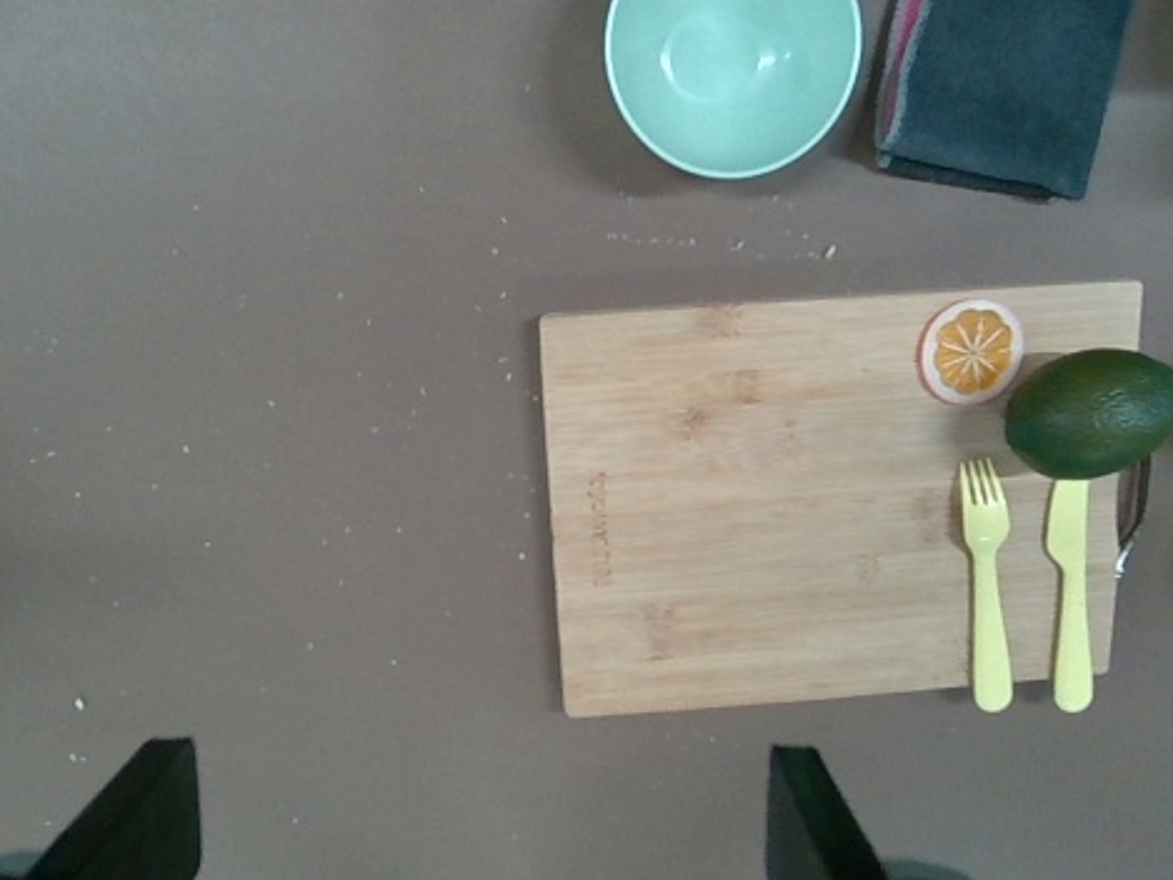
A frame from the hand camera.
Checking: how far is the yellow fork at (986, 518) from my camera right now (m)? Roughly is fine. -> 0.53 m, roughly.
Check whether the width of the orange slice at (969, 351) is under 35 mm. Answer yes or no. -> no
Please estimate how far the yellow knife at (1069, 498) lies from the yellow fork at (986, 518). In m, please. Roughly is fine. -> roughly 0.05 m
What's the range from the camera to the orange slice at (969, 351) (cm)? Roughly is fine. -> 52 cm, roughly.
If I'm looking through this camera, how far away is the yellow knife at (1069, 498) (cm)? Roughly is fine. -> Somewhere near 54 cm.
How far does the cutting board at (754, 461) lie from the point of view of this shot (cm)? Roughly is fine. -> It's roughly 53 cm from the lens.
